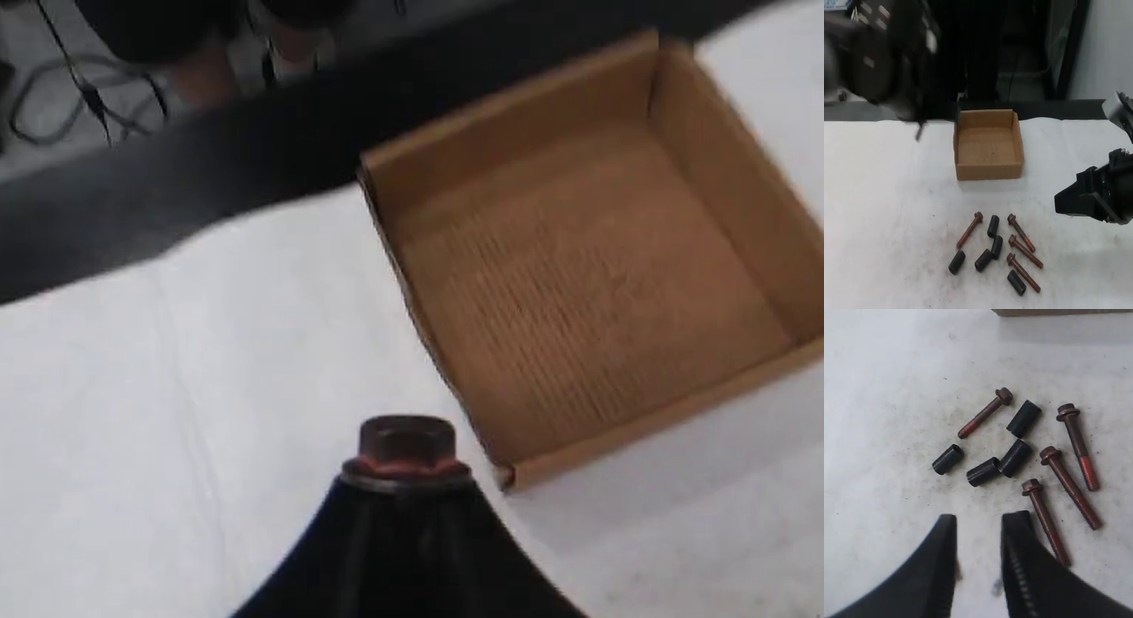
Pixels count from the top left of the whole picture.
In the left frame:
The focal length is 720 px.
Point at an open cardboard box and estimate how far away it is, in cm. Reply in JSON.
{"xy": [609, 279], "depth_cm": 39.9}
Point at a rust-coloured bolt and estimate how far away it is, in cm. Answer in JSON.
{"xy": [406, 442], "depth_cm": 10.5}
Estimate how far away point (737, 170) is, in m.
0.386
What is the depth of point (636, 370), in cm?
37.4
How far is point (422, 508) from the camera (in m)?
0.099
